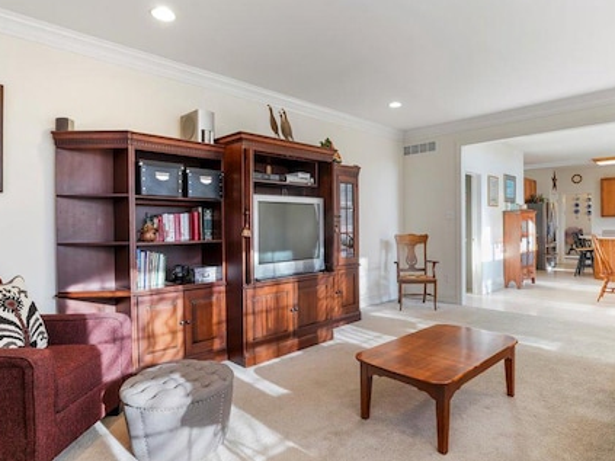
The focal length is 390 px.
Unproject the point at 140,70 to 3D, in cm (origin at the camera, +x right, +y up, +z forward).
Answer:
(-139, 136, 348)

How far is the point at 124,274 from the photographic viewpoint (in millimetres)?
3219

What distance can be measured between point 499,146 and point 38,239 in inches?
262

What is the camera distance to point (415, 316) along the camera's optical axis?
15.9ft

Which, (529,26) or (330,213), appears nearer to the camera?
(529,26)

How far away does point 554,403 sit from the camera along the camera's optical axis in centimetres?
239

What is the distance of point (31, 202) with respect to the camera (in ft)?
9.84

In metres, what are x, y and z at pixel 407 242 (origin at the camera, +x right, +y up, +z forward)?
(1.50, -0.17, 5.61)

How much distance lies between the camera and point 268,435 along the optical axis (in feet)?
7.40

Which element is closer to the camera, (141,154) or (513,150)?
(141,154)

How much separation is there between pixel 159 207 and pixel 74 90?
41.4 inches

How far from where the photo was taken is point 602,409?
2.27m

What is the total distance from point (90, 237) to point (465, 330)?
9.73 feet

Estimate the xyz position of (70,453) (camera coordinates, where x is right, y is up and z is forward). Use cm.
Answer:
(-121, -115, 220)

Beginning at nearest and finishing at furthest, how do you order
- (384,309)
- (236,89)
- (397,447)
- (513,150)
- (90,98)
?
(397,447) < (90,98) < (236,89) < (384,309) < (513,150)

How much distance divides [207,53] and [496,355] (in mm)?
3200

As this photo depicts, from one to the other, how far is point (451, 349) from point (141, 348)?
2.22m

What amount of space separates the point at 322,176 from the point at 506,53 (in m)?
2.13

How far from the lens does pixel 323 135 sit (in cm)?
497

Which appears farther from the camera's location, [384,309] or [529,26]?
[384,309]

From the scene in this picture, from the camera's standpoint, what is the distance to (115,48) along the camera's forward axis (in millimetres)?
3292

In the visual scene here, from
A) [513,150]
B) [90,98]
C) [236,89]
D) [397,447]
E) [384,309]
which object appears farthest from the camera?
[513,150]

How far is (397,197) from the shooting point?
6.04 metres
